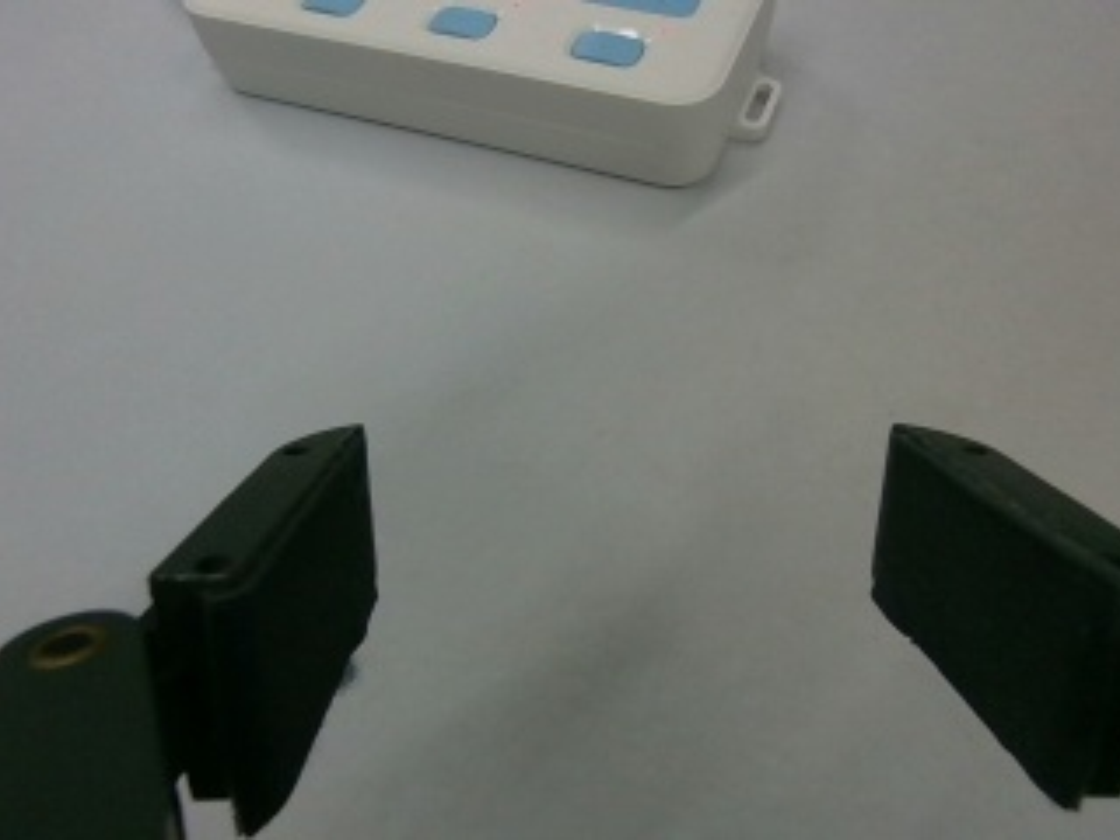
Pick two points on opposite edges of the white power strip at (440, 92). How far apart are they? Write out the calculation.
True span ≈ 16.3 cm
Edge pixels: (246, 92), (778, 92)
Apparent span = 778 − 246 = 532 px
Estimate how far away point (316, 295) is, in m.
0.199
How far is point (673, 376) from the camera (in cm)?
17.7
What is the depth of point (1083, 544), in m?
0.068
